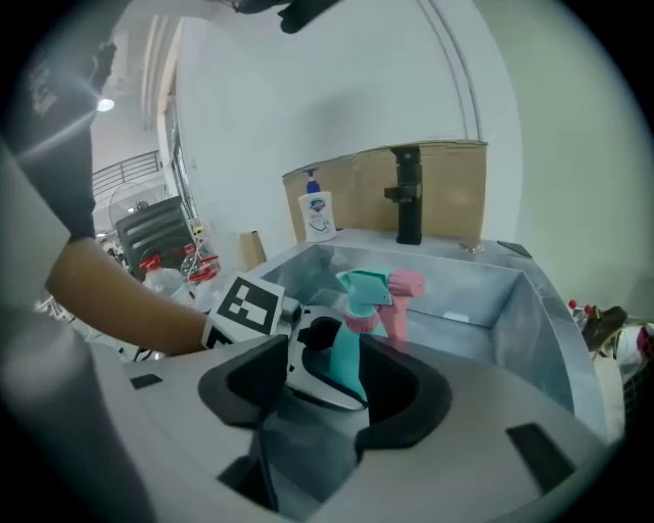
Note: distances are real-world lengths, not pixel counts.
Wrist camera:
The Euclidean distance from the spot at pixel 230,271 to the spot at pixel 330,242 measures 88 centimetres.
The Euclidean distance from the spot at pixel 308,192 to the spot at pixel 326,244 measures 13 centimetres.
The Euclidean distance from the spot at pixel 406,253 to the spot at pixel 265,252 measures 82 centimetres.
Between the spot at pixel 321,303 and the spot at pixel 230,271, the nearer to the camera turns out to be the spot at pixel 321,303.
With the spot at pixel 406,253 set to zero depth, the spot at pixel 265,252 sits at 65 centimetres.
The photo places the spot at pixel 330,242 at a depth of 37 centimetres.
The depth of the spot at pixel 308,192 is 34 centimetres.
